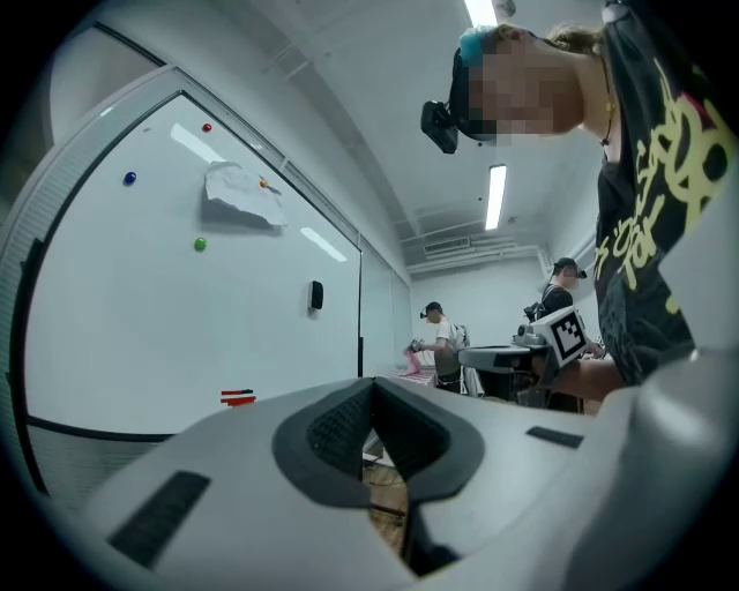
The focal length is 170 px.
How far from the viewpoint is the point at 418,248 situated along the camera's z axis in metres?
4.70

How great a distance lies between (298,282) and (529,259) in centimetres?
545.7

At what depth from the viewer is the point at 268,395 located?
414mm

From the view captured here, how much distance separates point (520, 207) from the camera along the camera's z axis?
2867 millimetres

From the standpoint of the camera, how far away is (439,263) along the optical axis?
450.2 cm

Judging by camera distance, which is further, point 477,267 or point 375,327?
point 477,267

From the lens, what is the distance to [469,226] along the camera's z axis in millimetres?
3869

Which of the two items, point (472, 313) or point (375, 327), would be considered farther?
point (472, 313)

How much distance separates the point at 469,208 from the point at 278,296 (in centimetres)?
424.2

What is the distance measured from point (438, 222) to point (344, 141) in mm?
2695

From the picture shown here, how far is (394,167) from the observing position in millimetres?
2680

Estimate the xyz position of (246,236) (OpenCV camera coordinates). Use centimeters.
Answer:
(-37.7, -17.6, 44.7)

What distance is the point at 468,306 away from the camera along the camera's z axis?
406.7cm

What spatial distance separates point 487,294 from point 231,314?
15.897 ft

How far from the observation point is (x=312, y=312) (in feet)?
2.18

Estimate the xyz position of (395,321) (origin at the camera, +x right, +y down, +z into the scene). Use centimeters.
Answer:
(45.9, 52.2, 327.1)

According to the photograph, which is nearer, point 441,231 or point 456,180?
point 456,180
